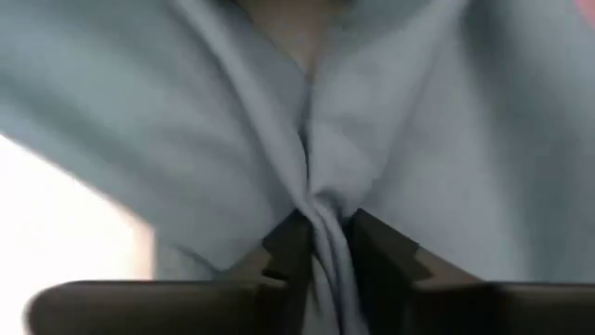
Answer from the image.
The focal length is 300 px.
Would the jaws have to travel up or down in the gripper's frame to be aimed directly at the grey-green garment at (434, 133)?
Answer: Up.
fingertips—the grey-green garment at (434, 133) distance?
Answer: 53 mm.
